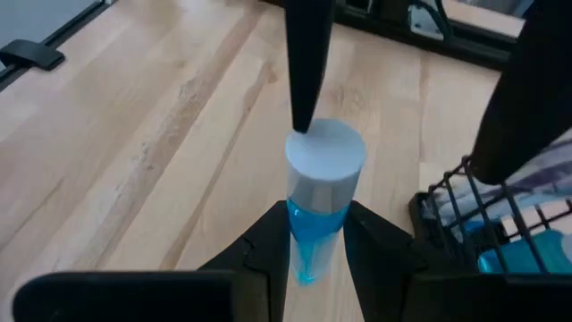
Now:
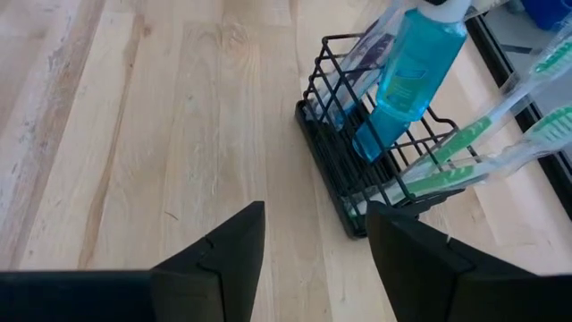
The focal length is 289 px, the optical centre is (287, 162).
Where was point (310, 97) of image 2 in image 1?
[437, 192]
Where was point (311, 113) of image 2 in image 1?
[433, 210]
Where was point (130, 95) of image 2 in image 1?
[240, 138]
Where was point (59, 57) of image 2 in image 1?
[189, 88]
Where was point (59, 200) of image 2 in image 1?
[144, 232]
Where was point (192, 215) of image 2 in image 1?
hidden
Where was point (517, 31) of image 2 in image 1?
out of view
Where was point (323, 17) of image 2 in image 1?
[455, 98]
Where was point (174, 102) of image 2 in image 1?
[280, 156]
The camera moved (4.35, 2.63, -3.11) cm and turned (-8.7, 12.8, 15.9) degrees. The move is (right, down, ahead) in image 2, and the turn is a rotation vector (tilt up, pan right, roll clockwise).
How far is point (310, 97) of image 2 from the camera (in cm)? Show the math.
Match in image 1: (437, 192)
Lens distortion: small
With the camera's turn undone = (437, 192) rotated by (8.7, -12.8, -15.9) degrees = (360, 117)
Disparity in x = 360 - 310 = 50 px
Pixels from centre = 360 - 287 = 73 px
Depth = (focal length × move right - pixels from centre × move ahead) / disparity = (289 × 4.35 - 73 × (-3.11)) / 50 = (1257.15 - (-227.03)) / 50 = 1484.18 / 50 = 29.7 cm
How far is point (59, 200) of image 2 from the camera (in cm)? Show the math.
Match in image 1: (144, 232)
Lens distortion: small
With the camera's turn undone = (144, 232) rotated by (8.7, -12.8, -15.9) degrees = (83, 243)
Disparity in y = 243 - 200 = 43 px
Pixels from centre = 243 - 162 = 81 px
Depth = (focal length × move down - pixels from centre × move ahead) / disparity = (289 × 2.63 - 81 × (-3.11)) / 43 = (760.07 - (-251.91)) / 43 = 1011.98 / 43 = 23.5 cm
